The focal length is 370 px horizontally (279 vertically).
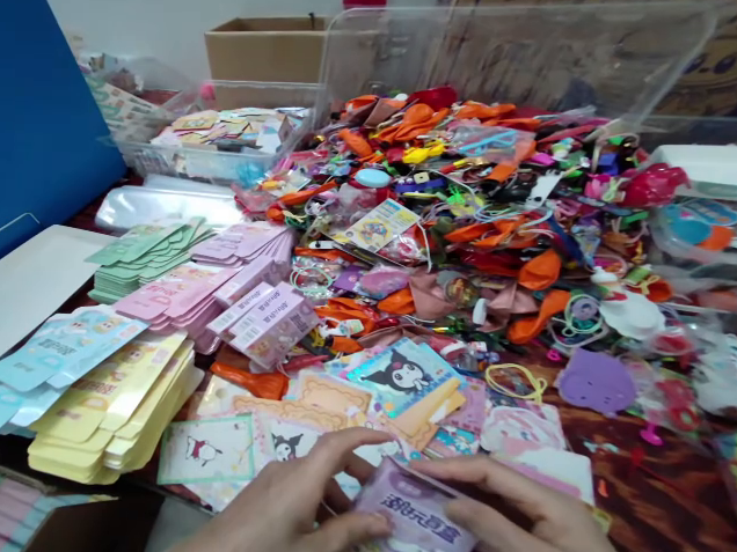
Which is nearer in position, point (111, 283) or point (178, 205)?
point (111, 283)

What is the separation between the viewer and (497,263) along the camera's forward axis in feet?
1.639

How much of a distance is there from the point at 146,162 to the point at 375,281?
507mm

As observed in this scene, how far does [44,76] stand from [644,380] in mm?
866

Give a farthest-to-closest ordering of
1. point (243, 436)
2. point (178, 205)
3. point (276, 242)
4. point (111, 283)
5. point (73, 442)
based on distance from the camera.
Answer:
point (178, 205), point (276, 242), point (111, 283), point (243, 436), point (73, 442)

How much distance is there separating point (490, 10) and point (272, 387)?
2.513ft

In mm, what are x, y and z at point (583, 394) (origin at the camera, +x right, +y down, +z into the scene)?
(199, 153, 471)

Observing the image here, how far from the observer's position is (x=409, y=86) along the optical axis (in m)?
0.690

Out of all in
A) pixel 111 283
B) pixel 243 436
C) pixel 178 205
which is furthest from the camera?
pixel 178 205

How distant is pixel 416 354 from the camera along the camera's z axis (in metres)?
0.428

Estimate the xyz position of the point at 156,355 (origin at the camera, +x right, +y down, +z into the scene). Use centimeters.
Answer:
(-20.6, 10.7, 32.6)

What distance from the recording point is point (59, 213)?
0.469 meters

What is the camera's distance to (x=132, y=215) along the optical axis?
50.7 centimetres

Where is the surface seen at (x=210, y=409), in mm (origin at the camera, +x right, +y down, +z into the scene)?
(-161, 182, 361)

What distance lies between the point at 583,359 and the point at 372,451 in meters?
0.272

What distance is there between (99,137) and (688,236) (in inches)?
32.86

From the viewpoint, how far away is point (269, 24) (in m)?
0.824

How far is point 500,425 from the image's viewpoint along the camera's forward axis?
0.419 m

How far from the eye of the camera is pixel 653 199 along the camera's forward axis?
484mm

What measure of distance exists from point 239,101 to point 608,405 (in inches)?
37.79

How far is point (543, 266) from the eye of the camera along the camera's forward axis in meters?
0.470

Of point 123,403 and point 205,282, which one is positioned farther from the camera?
point 205,282

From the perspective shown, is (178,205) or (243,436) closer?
(243,436)
